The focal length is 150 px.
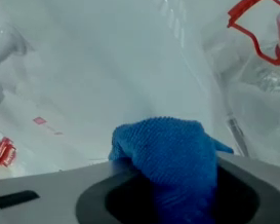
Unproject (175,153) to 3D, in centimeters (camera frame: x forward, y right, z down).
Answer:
(7.7, 1.7, 2.1)

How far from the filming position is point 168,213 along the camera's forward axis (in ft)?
0.247

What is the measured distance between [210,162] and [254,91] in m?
0.167

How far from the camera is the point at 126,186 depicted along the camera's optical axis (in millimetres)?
77

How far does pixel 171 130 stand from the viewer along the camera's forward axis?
0.263 feet

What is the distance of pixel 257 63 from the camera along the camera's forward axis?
18.1 centimetres

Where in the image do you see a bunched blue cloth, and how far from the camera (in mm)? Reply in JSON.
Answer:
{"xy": [168, 166], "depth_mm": 77}

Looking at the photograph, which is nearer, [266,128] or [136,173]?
[136,173]

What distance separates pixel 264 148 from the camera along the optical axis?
0.197 m

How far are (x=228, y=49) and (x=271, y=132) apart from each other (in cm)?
21.0

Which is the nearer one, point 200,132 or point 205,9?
point 200,132

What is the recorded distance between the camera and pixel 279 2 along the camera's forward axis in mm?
168

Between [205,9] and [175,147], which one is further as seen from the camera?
[205,9]

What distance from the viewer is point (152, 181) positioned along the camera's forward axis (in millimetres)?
81

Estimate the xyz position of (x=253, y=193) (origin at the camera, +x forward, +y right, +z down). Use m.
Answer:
(0.055, 0.047, 0.039)

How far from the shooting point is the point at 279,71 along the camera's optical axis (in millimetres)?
141

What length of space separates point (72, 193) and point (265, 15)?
0.379m

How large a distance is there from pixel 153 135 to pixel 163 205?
0.119 ft
